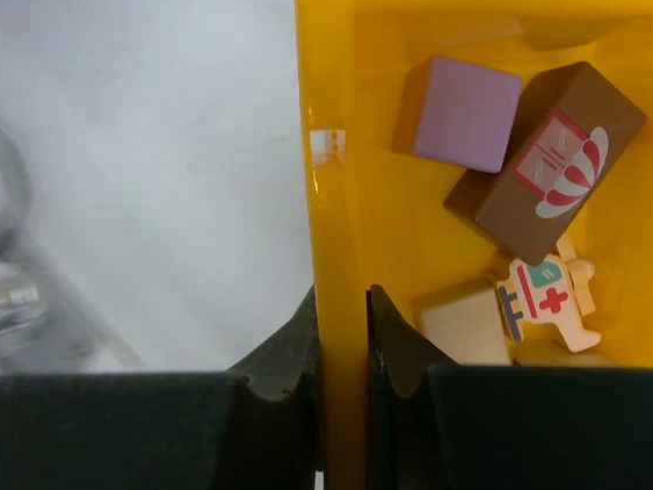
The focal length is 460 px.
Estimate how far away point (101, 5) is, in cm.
26.4
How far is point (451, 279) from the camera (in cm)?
19.6
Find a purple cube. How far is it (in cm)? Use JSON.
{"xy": [462, 114], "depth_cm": 15.6}
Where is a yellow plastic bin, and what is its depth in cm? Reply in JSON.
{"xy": [334, 172], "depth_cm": 9.8}
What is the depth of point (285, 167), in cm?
23.3
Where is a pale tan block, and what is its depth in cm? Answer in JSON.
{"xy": [468, 329], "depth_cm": 18.8}
